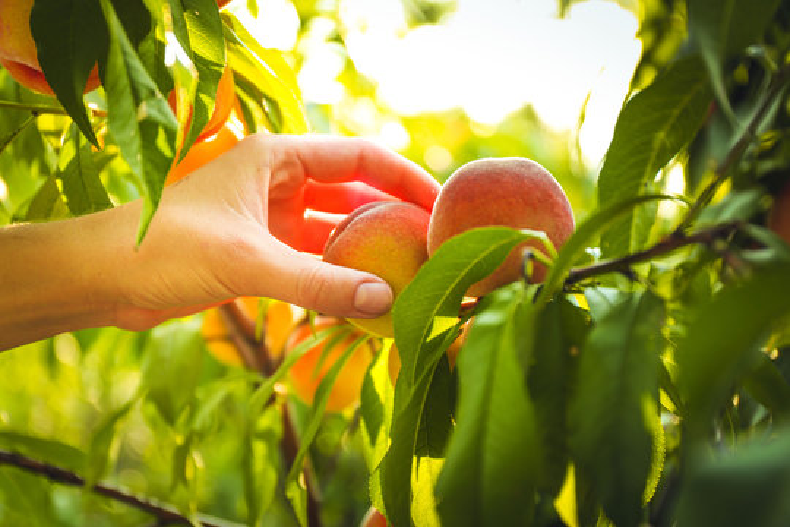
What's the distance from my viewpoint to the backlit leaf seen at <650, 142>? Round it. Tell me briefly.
Its depth is about 39 cm.
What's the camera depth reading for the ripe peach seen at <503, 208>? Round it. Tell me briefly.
The ripe peach seen at <503, 208> sits about 43 cm away.
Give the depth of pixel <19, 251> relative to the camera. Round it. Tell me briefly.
The camera is 50 cm from pixel <19, 251>.
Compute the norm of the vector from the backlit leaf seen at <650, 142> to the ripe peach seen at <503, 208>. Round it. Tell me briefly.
approx 8 cm
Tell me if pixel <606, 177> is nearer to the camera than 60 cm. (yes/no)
Yes
